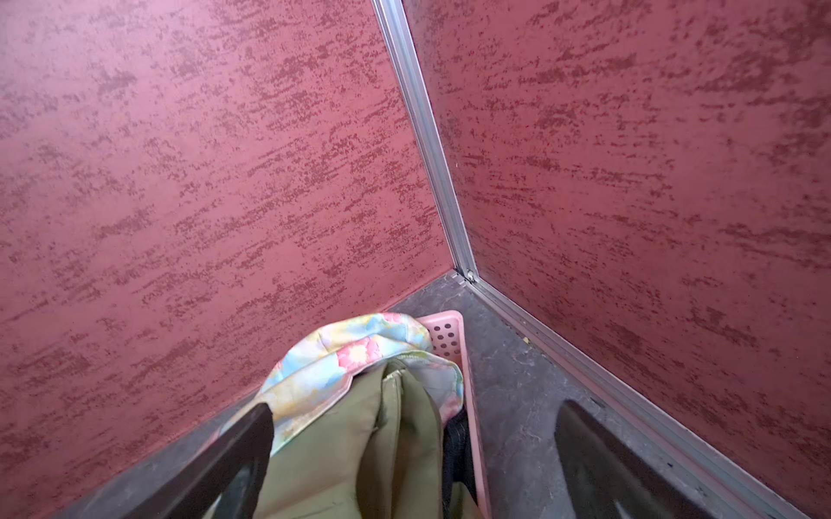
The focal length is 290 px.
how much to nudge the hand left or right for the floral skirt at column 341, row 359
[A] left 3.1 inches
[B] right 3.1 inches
[A]
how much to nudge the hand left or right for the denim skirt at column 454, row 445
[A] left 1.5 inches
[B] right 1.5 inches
[B]
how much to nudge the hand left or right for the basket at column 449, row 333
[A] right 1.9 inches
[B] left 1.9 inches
[A]
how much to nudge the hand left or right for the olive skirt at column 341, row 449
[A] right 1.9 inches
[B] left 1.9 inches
[B]
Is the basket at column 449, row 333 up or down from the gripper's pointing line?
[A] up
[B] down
[B]
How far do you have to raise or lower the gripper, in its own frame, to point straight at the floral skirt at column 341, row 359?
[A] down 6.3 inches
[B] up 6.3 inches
[A]
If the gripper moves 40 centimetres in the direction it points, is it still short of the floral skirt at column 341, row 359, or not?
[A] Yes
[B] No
[B]
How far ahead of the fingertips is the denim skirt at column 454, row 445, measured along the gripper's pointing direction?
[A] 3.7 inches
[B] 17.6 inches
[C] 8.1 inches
[A]
